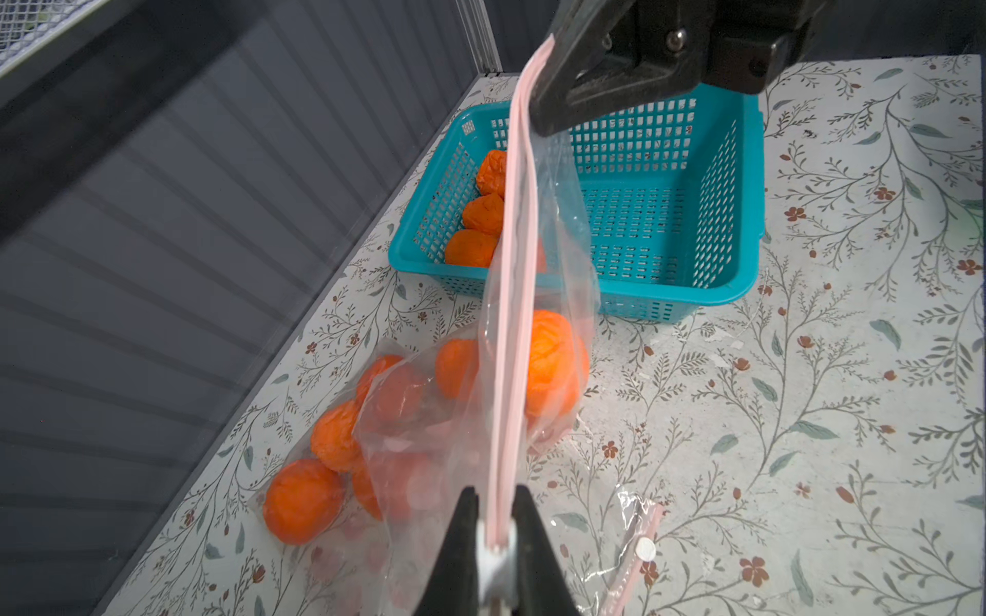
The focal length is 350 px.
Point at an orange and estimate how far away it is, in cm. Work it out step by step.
Position in the image: (306, 493)
Endpoints: (272, 481), (330, 522)
Size in the image = sqrt((330 - 272)^2 + (522 - 481)^2) = 71 px
Actual size: about 7.0 cm
Distance = focal length * actual size / size in the image = 350 * 7.0 / 71 = 34.5 cm
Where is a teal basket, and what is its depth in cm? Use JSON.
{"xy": [669, 159], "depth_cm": 43.0}
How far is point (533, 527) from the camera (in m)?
0.077
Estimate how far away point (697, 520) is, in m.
0.280
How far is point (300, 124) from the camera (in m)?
0.502
